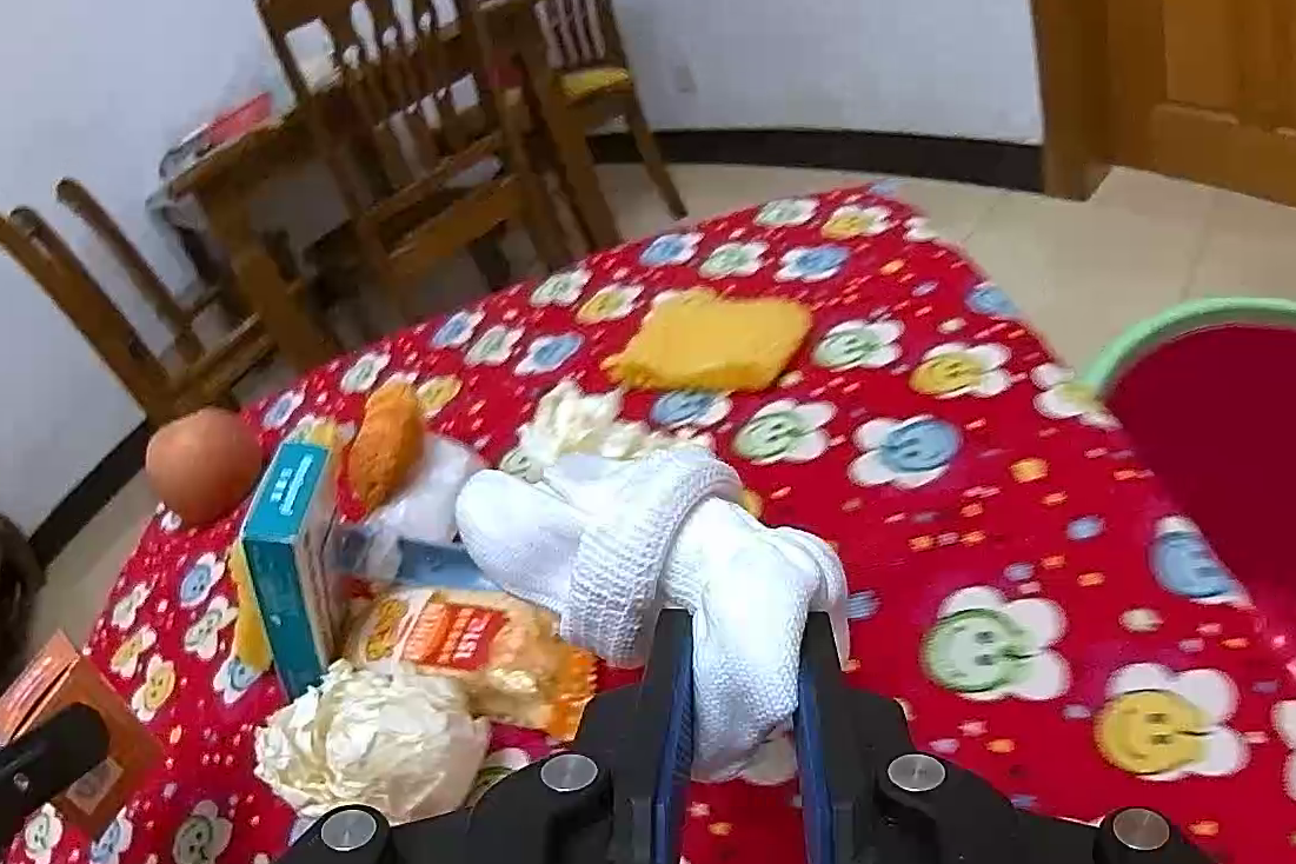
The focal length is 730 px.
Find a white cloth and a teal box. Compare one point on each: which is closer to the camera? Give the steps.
White cloth: pixel (605, 544), depth ≈ 11.8 cm
Teal box: pixel (292, 512), depth ≈ 18.2 cm
Comparison: 11.8 < 18.2
Closer to the camera: white cloth
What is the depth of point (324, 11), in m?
0.821
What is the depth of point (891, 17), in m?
1.489
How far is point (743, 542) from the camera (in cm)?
11.6
